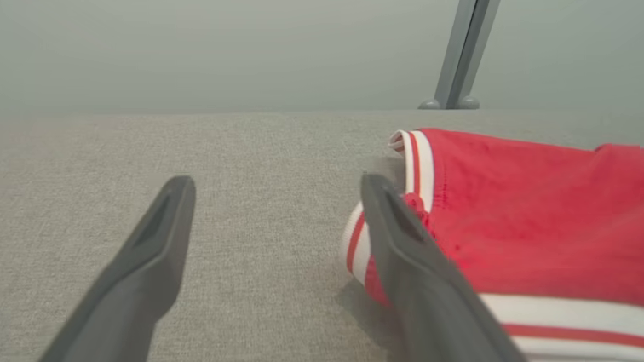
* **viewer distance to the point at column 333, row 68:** 26.1 inches
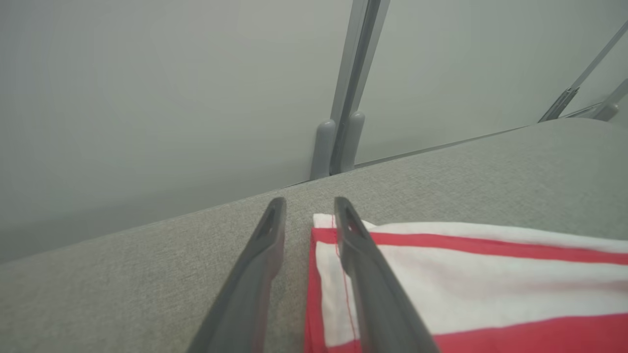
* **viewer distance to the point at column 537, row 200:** 7.5 inches
